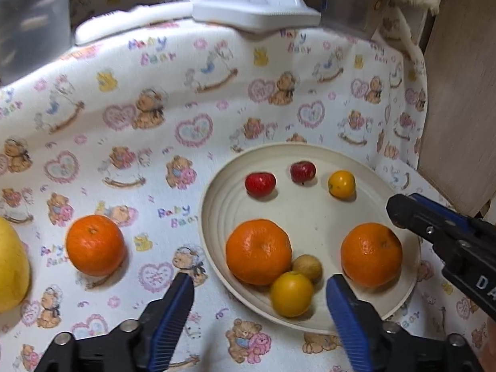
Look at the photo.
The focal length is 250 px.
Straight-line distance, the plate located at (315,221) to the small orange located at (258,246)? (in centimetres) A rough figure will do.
8
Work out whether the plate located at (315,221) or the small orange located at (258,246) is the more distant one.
plate
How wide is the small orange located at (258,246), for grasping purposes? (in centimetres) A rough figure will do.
4
